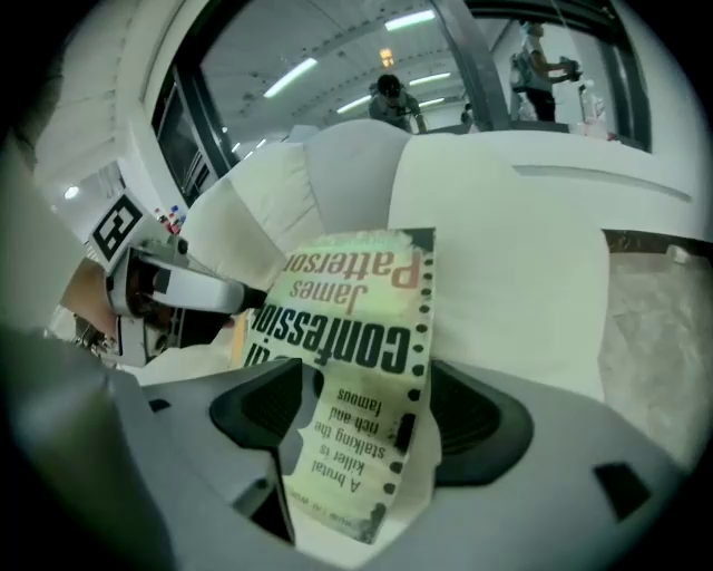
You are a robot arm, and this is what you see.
Can you tell how far the surface at (251, 257) is from the camera in millimeters? Roughly is fine.
360
Tell me if the surface at (459, 152) is beyond 400 mm from the camera. (yes/no)
no
Between the surface at (459, 152) and the surface at (291, 210), how far is it in millimeters? Roughly is fine.
358
How far away does the surface at (259, 265) sit from the point where this was shot in millimeters? Roughly is fine.
366
Please report the distance between the lens and the surface at (264, 156). (Unit: millimeters) Roughly is fine.
347
what is distance of the surface at (215, 239) to the camera
(Unit: millimeters) Roughly is fine.
326
Find the distance between the surface at (351, 154) and the surface at (264, 156). (Unit: millimeters) Roughly is fine.
248
For this image, determine the depth of the surface at (291, 210). (Unit: millimeters) Roughly is fine.
358
